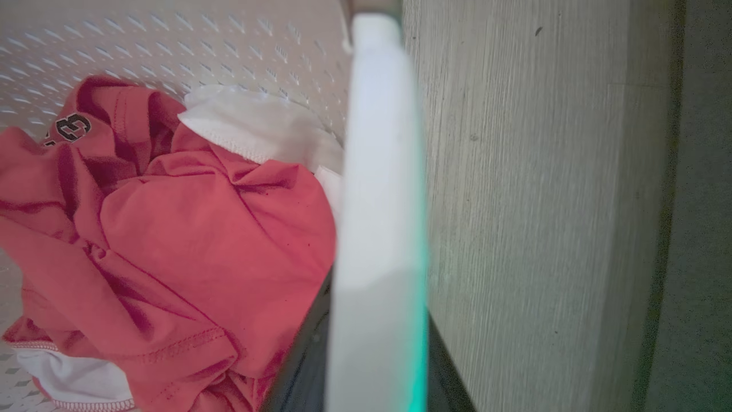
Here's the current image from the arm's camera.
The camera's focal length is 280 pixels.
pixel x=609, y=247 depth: 21.9 cm
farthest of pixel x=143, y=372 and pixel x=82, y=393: Pixel x=82, y=393
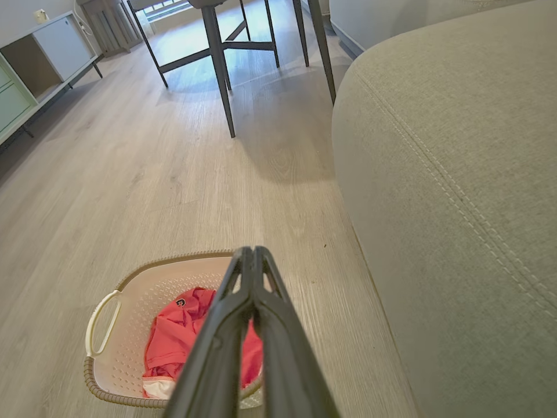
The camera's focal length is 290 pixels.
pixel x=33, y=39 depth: 163.3 cm
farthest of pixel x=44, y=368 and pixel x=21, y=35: Pixel x=21, y=35
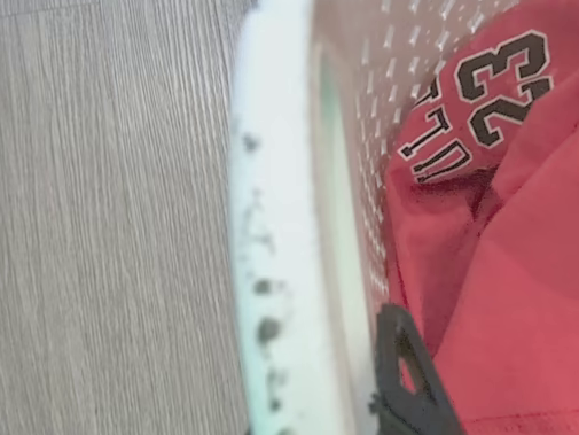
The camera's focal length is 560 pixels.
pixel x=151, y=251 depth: 37.8 cm
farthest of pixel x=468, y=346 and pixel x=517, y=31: Pixel x=517, y=31
